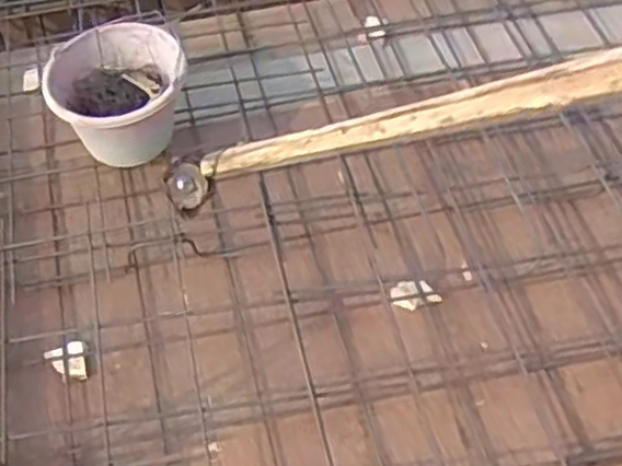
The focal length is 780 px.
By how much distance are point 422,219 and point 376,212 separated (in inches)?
3.30

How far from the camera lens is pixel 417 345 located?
136.2 cm

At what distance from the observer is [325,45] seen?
1707 millimetres

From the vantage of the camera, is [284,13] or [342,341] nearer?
[342,341]

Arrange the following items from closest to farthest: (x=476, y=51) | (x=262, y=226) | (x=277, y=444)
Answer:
(x=277, y=444) < (x=262, y=226) < (x=476, y=51)

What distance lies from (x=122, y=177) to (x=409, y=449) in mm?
701

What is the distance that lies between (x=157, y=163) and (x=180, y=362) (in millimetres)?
390

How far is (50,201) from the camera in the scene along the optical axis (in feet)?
4.737

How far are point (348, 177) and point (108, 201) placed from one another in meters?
0.456

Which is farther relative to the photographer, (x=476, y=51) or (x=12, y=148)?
(x=476, y=51)

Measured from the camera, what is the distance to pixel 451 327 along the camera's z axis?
140.6 cm

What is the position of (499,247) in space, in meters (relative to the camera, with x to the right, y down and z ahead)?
(0.335, 0.023, 1.535)

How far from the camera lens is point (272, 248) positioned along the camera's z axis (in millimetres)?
1417

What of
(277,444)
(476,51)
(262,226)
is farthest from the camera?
(476,51)

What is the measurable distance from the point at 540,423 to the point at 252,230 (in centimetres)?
54.0

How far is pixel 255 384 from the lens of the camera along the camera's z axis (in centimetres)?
129.4

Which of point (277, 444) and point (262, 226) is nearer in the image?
point (277, 444)

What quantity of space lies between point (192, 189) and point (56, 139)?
69.4 centimetres

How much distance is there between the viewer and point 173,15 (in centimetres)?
174.8

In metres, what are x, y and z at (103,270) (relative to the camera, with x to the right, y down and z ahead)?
(-0.372, 0.070, 1.367)

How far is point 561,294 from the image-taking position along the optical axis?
1480 millimetres

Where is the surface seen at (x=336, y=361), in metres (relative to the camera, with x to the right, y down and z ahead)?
(0.035, 0.205, 1.304)

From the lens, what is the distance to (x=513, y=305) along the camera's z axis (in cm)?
145.8
